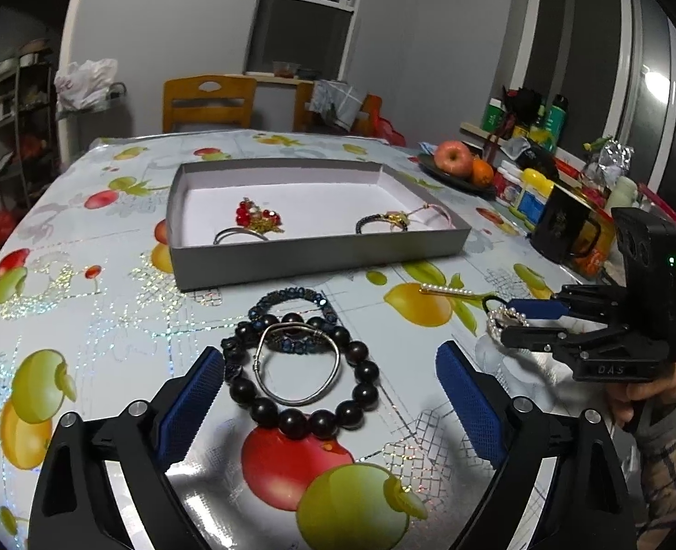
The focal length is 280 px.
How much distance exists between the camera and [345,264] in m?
0.236

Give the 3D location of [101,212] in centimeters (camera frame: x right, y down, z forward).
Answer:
(-27.2, -7.1, 23.7)

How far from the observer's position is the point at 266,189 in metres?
0.340

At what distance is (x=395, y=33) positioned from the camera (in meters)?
1.125

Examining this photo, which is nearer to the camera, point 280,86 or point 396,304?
point 396,304

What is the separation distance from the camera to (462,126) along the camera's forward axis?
3.438ft

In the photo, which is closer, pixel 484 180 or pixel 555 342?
pixel 555 342

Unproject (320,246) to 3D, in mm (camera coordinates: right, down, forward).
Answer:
(-13, -21, 209)

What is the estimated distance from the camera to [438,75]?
1.107 metres

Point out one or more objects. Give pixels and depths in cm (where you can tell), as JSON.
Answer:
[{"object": "red ornament", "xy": [257, 216], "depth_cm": 27.1}, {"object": "blue bead bracelet", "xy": [290, 293]}, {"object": "dark wooden bead bracelet", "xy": [363, 381]}, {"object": "dark mug", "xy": [561, 229], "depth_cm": 35.2}, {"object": "silver bangle", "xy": [299, 365]}, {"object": "gold charm", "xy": [398, 217], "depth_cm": 32.6}]

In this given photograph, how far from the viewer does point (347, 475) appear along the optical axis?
11.3 centimetres

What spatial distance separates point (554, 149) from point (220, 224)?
115.1 centimetres

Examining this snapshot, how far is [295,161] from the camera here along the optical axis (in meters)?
0.352

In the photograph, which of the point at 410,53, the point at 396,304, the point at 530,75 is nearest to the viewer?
the point at 396,304

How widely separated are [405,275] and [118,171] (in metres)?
0.447

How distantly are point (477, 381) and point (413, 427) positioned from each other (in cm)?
7.4

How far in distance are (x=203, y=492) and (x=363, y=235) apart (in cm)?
20.1

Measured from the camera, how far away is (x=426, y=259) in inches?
11.34
